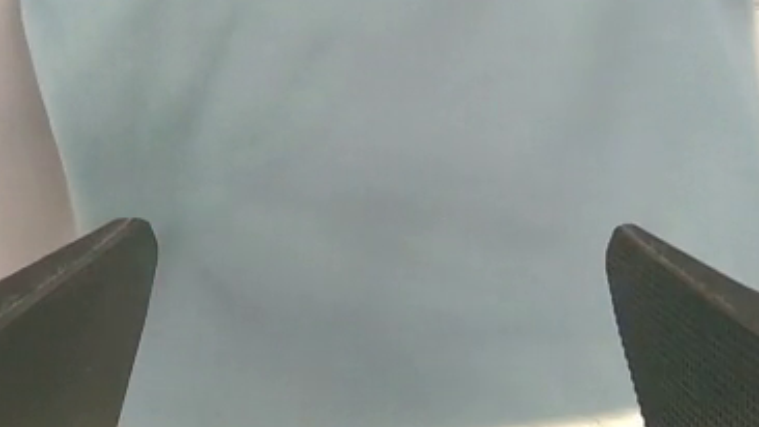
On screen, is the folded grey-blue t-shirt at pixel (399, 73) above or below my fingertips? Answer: Above
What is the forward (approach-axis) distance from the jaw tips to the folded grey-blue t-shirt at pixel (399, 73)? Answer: 0.139 m
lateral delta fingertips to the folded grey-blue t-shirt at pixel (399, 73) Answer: Right 0.007 m
